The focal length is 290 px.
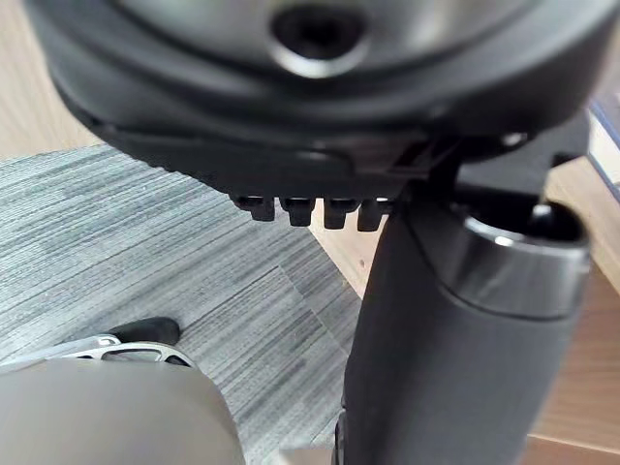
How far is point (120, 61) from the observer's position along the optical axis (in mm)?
43

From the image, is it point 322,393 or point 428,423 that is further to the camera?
point 322,393

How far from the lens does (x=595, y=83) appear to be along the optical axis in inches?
1.60

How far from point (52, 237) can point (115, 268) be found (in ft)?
0.361

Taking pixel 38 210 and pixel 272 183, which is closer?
pixel 272 183

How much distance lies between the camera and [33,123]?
0.414 m

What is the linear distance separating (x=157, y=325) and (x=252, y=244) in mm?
230

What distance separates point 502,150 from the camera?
4.5 centimetres

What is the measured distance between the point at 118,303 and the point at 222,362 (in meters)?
0.207

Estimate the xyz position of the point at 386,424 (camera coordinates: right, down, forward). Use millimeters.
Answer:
(13, 34, 57)

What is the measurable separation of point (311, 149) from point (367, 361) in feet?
0.147

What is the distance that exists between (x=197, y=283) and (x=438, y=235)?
57.8cm

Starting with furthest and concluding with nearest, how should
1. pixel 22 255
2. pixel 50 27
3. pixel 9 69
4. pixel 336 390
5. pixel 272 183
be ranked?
pixel 336 390 → pixel 22 255 → pixel 9 69 → pixel 272 183 → pixel 50 27

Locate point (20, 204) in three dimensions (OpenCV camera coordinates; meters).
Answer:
(-0.512, -0.076, 0.481)

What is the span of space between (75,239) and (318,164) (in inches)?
24.43

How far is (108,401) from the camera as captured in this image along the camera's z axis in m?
0.174

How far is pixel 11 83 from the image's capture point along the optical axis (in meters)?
0.346

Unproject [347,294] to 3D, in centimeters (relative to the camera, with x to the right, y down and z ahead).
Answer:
(5.9, 10.5, 67.7)

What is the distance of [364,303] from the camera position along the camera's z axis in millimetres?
71

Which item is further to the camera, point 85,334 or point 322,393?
point 322,393

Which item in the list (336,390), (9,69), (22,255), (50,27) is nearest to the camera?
(50,27)

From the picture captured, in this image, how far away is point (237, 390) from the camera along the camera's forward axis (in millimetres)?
535

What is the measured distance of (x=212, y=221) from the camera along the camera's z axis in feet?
1.970
